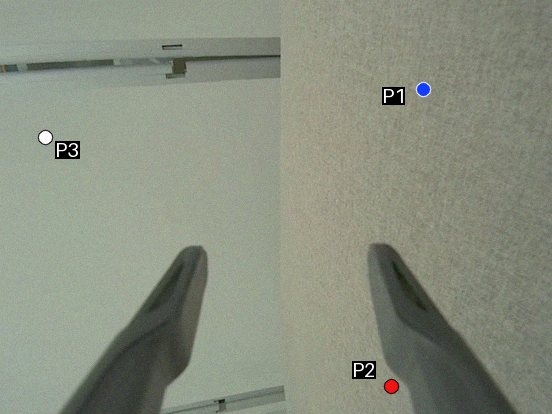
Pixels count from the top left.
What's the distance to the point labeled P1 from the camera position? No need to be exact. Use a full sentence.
The point labeled P1 appears at a camera distance of 18 cm.
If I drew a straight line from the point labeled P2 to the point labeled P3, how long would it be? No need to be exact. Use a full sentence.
The 3D distance between the point labeled P2 and the point labeled P3 comes to 78 cm.
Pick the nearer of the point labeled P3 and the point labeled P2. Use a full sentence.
Of the point labeled P3 and the point labeled P2, nearest the camera position is the point labeled P2.
